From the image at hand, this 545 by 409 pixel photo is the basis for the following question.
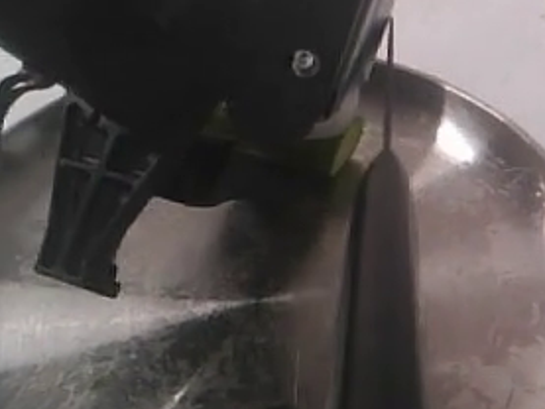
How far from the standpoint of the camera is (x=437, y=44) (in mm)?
491

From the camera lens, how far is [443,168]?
1.330 feet

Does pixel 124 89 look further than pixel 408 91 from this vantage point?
No

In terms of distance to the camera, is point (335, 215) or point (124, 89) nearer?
point (124, 89)

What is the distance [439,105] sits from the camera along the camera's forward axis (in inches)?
16.56

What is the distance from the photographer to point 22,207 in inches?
15.95

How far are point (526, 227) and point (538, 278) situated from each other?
25mm

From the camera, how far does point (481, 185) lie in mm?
398

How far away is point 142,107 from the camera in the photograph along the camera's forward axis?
283 millimetres

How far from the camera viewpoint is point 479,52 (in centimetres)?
48.3

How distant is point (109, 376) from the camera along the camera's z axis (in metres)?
0.352

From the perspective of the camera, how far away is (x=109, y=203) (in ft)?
1.017

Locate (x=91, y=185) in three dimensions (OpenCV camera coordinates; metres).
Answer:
(-0.055, -0.006, 0.308)

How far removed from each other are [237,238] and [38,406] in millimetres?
95

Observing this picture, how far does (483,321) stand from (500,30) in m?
0.196

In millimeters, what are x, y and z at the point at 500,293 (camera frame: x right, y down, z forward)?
(87, 34, 363)

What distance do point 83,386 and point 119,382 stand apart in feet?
0.041

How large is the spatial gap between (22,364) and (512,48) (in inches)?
10.96

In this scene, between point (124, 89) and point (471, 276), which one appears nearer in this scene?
point (124, 89)

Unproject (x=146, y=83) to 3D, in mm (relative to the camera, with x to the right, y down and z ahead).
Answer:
(-35, -34, 278)
